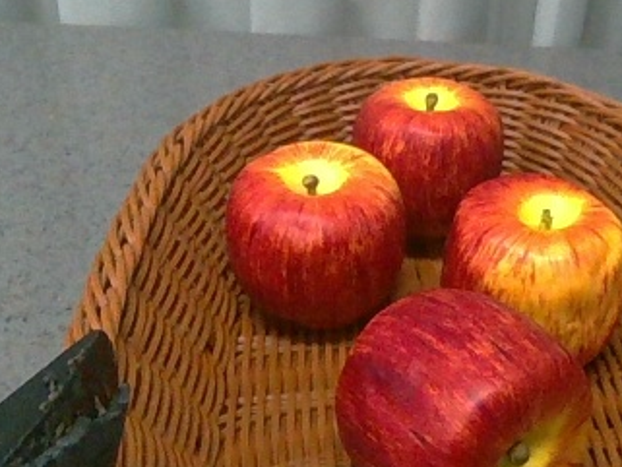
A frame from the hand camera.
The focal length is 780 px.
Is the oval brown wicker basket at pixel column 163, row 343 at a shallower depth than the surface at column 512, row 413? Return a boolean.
False

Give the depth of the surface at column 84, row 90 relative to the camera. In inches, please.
21.4 inches

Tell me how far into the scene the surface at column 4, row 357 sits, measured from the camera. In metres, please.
0.323 metres

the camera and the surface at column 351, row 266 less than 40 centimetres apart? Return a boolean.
True

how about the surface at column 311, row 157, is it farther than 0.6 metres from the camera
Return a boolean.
False

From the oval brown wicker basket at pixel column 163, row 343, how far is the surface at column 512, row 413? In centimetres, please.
12.2 centimetres

